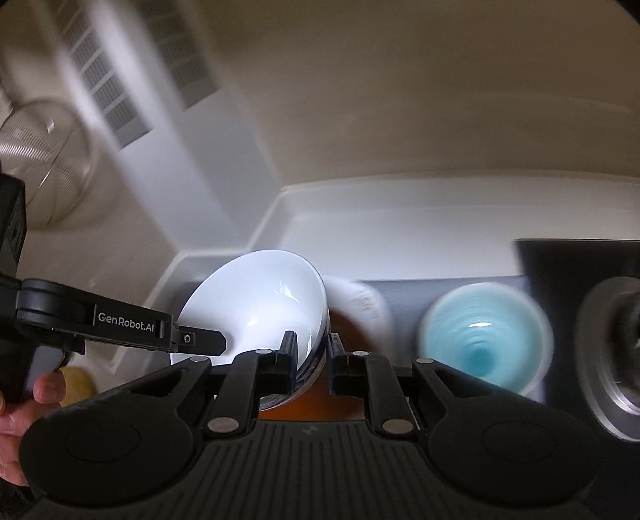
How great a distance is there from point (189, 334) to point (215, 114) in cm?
30.5

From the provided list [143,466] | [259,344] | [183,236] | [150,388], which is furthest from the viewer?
[183,236]

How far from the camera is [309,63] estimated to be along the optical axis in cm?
32.1

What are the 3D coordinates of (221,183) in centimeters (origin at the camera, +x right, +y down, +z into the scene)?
(-11.9, -11.0, 36.8)

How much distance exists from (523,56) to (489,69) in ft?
0.174

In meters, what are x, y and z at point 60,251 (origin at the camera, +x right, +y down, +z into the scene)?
(-0.320, -0.021, 0.278)

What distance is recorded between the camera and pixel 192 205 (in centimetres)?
37.8

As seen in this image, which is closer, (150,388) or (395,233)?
(150,388)

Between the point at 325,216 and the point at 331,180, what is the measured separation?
0.062 metres

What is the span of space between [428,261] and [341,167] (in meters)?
0.194

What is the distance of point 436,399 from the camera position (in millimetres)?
65

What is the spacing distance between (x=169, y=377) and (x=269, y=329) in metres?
0.122

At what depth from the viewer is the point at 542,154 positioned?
0.306m

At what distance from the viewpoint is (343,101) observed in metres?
0.353

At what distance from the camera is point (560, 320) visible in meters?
0.239

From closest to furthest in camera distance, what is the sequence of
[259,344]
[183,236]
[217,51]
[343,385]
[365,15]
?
1. [343,385]
2. [259,344]
3. [365,15]
4. [217,51]
5. [183,236]

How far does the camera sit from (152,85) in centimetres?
25.0

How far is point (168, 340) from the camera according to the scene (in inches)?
6.50

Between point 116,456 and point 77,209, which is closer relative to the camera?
point 116,456

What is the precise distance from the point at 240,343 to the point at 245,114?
1.142ft

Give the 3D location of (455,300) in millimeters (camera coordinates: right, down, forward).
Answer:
(137, 31, 265)

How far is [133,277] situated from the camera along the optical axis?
0.392 meters

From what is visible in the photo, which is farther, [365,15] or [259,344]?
[365,15]
